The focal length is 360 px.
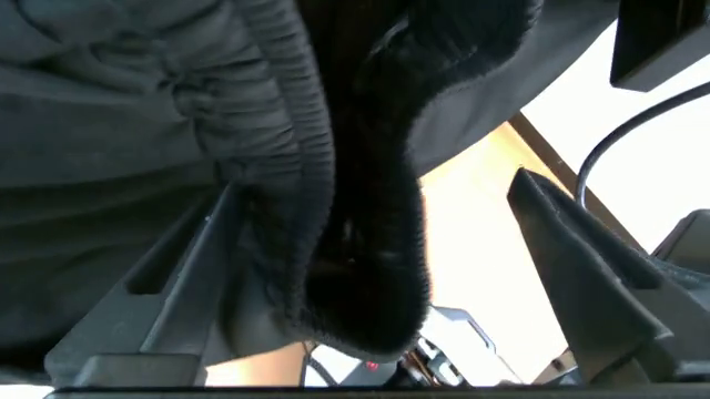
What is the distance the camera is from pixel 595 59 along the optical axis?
112.6 cm

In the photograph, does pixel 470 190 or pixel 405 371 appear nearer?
pixel 405 371

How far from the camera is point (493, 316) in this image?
1302 millimetres

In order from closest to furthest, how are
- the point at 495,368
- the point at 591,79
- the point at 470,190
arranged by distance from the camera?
1. the point at 495,368
2. the point at 591,79
3. the point at 470,190

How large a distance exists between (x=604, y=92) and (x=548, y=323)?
0.832m

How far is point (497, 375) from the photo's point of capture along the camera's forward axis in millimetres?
964

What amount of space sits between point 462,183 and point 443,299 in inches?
18.12

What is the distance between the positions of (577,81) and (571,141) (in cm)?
23.6

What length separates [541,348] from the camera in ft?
4.265

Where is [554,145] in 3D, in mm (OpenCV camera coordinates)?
(795, -204, 1416)

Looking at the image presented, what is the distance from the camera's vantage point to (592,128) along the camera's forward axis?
4.101ft

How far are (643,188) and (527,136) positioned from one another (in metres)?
0.443

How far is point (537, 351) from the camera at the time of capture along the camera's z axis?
4.246 feet

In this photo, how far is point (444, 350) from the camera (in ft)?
3.152

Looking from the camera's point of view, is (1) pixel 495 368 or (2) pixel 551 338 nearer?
(1) pixel 495 368

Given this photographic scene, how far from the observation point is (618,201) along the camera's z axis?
1344 mm

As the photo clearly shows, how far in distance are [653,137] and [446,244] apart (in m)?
0.732

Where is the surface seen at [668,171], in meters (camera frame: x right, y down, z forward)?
(1.015, -0.083, 1.150)

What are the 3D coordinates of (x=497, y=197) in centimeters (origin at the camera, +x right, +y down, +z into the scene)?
(58.0, 0.2, 144.2)

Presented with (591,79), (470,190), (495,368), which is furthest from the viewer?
(470,190)

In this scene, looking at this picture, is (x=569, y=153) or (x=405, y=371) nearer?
(x=405, y=371)

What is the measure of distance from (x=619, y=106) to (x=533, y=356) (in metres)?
0.899

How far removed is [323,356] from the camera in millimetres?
899
